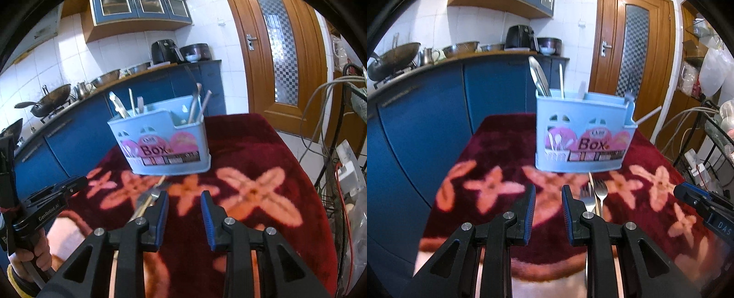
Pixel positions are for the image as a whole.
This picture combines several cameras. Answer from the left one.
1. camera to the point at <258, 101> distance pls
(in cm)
About 126.8 centimeters.
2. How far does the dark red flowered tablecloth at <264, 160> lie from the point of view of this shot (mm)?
About 267 millimeters.
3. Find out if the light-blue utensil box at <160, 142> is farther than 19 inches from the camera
No.
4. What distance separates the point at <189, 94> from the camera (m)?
About 1.065 meters.
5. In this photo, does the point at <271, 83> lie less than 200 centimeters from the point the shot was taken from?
Yes.
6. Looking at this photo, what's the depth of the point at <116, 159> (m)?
About 0.413 meters.
